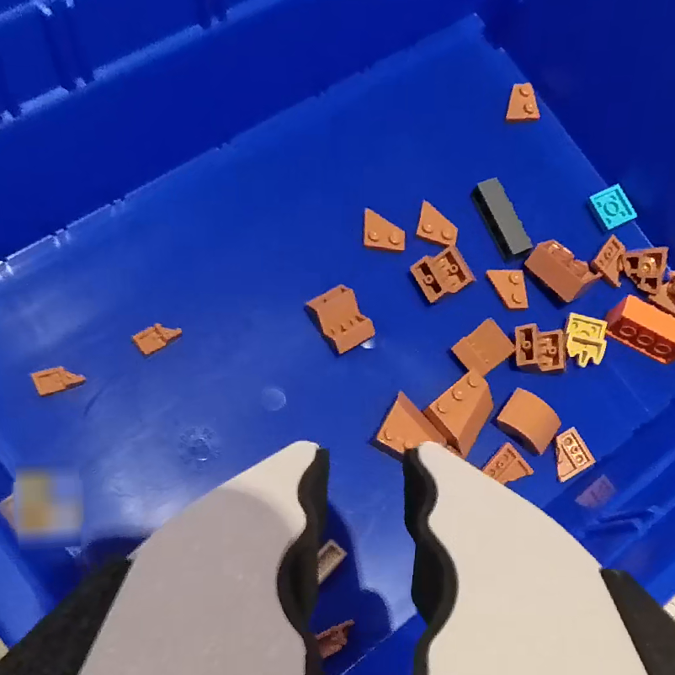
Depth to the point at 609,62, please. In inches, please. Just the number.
11
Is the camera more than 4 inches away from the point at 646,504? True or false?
true
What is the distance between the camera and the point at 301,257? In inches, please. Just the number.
11
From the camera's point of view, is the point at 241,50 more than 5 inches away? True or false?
true
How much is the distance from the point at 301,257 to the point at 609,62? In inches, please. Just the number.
5
